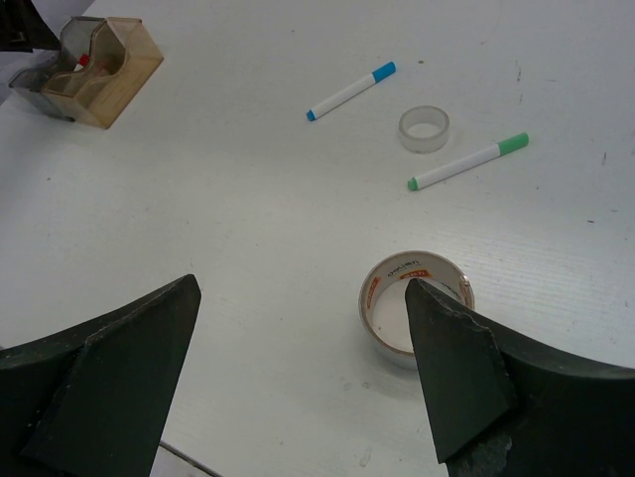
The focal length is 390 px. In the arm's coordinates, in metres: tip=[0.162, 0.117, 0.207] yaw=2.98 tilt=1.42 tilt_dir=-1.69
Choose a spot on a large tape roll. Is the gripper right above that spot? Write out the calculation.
Large tape roll: pixel (417, 260)
Going straight down, the gripper lands at: (373, 382)
Error right in the image ~ 0.046 m
Error up in the image ~ 0.086 m
Image right, in the arm's axes = (cos(yaw), sin(yaw)) = (cos(2.98), sin(2.98)) = (-0.987, 0.161)
Image up, in the arm's axes = (-sin(yaw), cos(yaw)) = (-0.161, -0.987)
Move = error right * image right + error up * image up = 0.046 * (-0.987, 0.161) + 0.086 * (-0.161, -0.987) = (-0.059, -0.077) m
Target = tip + move = (0.162, 0.117) + (-0.059, -0.077) = (0.103, 0.040) m
Distance to move = sqrt((-0.059)**2 + (-0.077)**2) = 0.097 m
Lined up (within 0.02 m)? 0.097 >= 0.02, so no
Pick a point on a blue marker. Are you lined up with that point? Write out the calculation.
Blue marker: pixel (349, 89)
Going straight down, the gripper lands at: (373, 382)
Error right in the image ~ -0.005 m
Error up in the image ~ 0.331 m
Image right, in the arm's axes = (cos(yaw), sin(yaw)) = (cos(2.98), sin(2.98)) = (-0.987, 0.161)
Image up, in the arm's axes = (-sin(yaw), cos(yaw)) = (-0.161, -0.987)
Move = error right * image right + error up * image up = -0.005 * (-0.987, 0.161) + 0.331 * (-0.161, -0.987) = (-0.048, -0.328) m
Target = tip + move = (0.162, 0.117) + (-0.048, -0.328) = (0.114, -0.211) m
Distance to move = sqrt((-0.048)**2 + (-0.328)**2) = 0.331 m
Lined up (within 0.02 m)? 0.331 >= 0.02, so no
